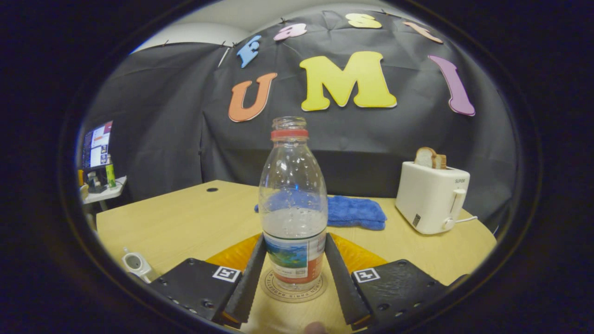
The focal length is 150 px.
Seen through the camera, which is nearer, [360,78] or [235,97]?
[360,78]

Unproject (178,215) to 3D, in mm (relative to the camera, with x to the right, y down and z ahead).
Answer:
(-353, 150, 318)

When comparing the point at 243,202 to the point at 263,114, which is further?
the point at 263,114

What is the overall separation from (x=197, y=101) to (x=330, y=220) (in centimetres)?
119.9

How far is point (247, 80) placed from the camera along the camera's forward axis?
668 mm

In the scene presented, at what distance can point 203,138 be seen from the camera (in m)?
0.858

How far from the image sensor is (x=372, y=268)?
0.064 m

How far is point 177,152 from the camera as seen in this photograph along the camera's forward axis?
751 millimetres

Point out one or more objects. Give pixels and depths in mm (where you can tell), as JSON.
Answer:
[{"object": "blue cloth", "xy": [355, 211], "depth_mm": 354}, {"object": "round brown coaster", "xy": [278, 291]}, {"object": "clear water bottle", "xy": [293, 208]}, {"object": "white toaster", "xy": [432, 197]}, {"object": "small white teapot", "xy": [133, 263]}]

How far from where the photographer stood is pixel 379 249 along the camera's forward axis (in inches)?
8.41

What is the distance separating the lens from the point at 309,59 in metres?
0.485

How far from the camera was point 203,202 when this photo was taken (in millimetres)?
429

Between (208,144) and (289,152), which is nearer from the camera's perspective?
(289,152)

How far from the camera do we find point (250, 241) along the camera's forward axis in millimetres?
116

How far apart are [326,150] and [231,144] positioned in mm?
488

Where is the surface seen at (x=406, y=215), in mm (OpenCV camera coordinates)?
(279, 132, 289)

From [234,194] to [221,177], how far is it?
0.342 m

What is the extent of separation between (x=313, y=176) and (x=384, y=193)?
453 millimetres
